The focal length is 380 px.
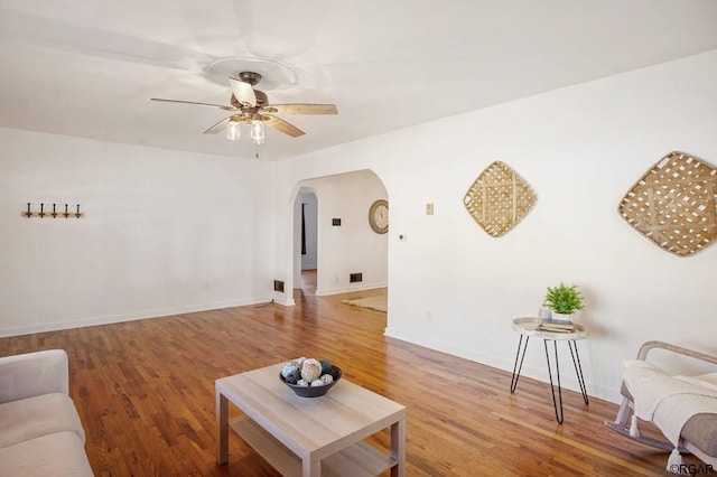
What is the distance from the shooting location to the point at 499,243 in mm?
3664

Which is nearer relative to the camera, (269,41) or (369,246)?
(269,41)

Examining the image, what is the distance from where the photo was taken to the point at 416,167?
14.4 ft

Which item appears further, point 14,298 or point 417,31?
point 14,298

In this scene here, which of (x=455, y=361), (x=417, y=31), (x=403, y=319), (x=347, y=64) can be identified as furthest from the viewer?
(x=403, y=319)

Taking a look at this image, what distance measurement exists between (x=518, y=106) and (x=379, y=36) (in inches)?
68.5

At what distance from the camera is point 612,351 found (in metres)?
2.95

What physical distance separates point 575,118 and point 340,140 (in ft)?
9.36

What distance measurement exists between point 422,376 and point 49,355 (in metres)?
2.69

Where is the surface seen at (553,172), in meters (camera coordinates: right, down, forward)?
(1.67, -0.56, 3.28)

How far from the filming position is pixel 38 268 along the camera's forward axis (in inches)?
189

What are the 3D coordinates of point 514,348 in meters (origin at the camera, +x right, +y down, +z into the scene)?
(1.44, 1.02, 3.53)

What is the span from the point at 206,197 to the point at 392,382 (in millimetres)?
4402

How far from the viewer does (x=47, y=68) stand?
9.27 ft

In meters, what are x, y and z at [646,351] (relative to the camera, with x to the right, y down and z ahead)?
(1.83, 0.71, 2.42)

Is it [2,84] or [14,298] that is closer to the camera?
[2,84]

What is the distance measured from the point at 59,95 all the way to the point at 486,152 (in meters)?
3.96

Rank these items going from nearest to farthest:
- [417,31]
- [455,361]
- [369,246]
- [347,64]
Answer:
1. [417,31]
2. [347,64]
3. [455,361]
4. [369,246]

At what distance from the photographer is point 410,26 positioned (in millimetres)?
2248

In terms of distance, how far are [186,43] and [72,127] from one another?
308 cm

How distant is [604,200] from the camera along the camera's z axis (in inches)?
118

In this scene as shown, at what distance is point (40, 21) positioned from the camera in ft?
7.22

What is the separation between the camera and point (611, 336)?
2.95m
